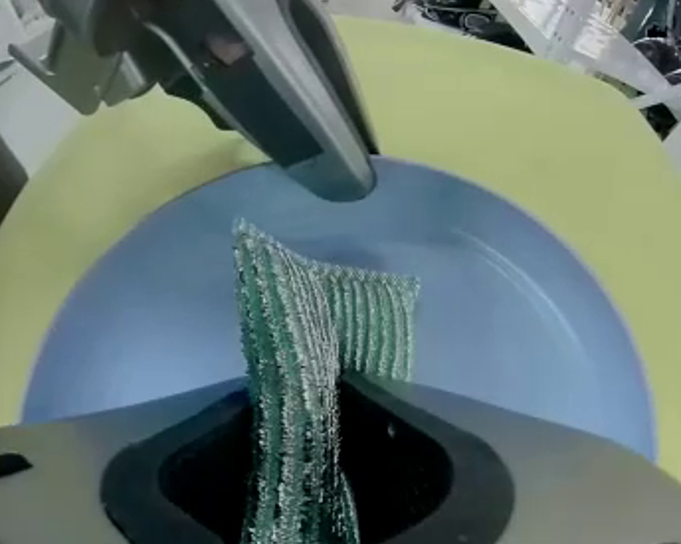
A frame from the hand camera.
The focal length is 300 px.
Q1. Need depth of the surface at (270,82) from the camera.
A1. 8.6 cm.

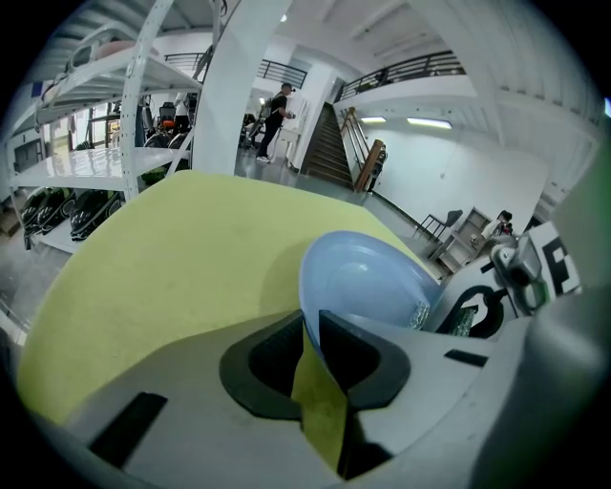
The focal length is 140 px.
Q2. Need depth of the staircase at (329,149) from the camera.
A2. 331.2 cm.

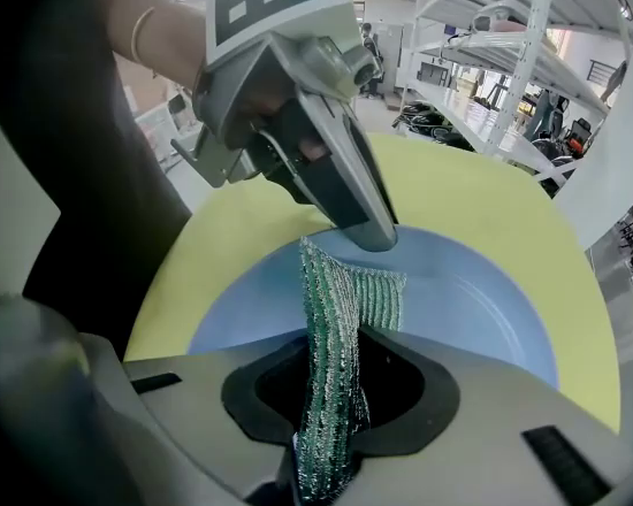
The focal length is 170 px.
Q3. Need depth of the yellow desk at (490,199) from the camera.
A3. 17.9 cm.

